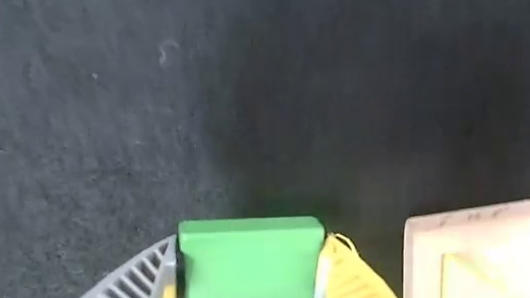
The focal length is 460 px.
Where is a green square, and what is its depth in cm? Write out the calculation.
Pixel: (249, 285)
Edges: (185, 285), (315, 284)
Span in the image = √((315 − 185)² + (285 − 284)²) = 130 px
Real span ≈ 3.6 cm
Distance from the camera = focal length × real span / span in the image = 460 × 3.6 / 130 = 12.7 cm
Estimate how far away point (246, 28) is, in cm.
12.0
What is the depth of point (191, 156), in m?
0.136
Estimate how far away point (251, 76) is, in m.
0.125
